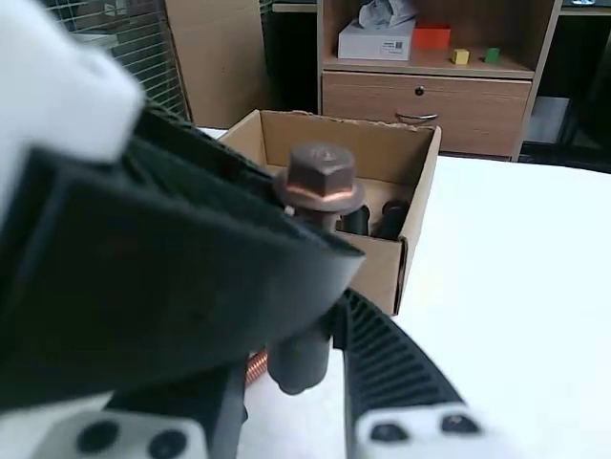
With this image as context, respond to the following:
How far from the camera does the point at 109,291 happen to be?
0.156 feet

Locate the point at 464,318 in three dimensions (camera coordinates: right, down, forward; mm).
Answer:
(85, 50, 244)

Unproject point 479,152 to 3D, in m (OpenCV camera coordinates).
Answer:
(0.460, -0.215, 1.202)

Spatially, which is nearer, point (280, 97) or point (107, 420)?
point (107, 420)

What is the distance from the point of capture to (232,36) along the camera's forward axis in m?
1.361

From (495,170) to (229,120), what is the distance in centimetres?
114.9

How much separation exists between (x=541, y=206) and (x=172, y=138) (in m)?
0.323

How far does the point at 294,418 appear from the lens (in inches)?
7.60

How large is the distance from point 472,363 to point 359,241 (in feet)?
0.273

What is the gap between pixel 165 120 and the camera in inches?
3.95

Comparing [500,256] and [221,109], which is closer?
[500,256]

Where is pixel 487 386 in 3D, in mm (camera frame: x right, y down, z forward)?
(83, 75, 207)

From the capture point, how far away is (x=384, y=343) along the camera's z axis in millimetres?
103

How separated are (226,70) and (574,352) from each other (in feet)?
4.366

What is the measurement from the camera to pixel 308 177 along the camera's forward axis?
94 millimetres

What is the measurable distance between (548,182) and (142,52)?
1046mm

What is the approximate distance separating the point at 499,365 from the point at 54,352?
216 mm

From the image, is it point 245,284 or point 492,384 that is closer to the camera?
point 245,284

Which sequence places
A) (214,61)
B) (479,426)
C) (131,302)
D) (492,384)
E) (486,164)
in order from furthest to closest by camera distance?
(214,61)
(486,164)
(492,384)
(479,426)
(131,302)

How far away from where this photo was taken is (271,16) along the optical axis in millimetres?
1624

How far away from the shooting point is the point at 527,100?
108.3 centimetres

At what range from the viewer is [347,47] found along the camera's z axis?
1192 mm

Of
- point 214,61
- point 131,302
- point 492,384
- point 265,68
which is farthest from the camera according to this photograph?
point 265,68
